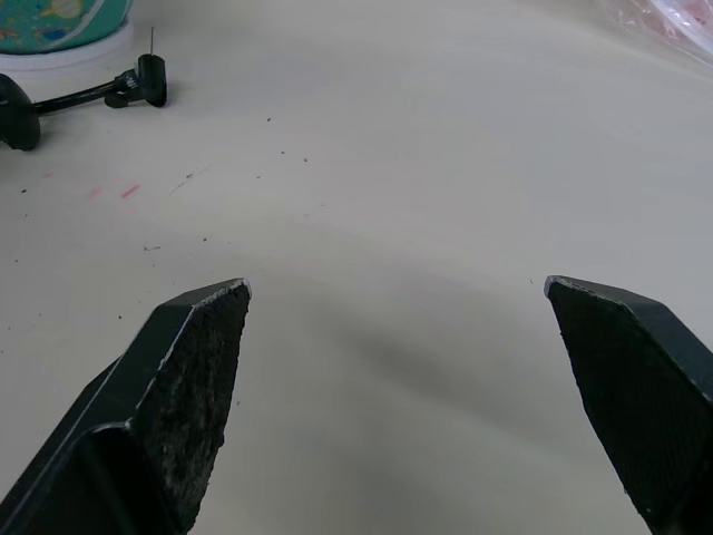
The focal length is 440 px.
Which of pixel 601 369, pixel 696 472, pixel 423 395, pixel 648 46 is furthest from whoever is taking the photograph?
pixel 648 46

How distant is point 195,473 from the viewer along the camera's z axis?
0.226ft

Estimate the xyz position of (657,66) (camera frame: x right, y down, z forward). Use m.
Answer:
(0.222, -0.145, 0.318)

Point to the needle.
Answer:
(152, 42)

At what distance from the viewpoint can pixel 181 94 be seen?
28.1 centimetres

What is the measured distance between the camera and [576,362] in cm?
8.9

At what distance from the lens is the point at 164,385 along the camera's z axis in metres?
0.062

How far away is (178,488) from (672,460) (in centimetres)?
7.2

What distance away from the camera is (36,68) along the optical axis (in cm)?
31.4

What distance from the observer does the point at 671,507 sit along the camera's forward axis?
2.45 inches

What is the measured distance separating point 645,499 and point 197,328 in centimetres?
7.7

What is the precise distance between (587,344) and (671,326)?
1.8 cm

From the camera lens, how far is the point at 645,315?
0.071m

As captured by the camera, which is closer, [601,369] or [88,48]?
[601,369]

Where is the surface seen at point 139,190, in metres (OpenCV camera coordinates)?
(-0.110, -0.037, 0.220)

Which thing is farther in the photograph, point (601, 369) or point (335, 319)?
point (335, 319)

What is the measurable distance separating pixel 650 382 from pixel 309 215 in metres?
0.158

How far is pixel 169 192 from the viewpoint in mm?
219
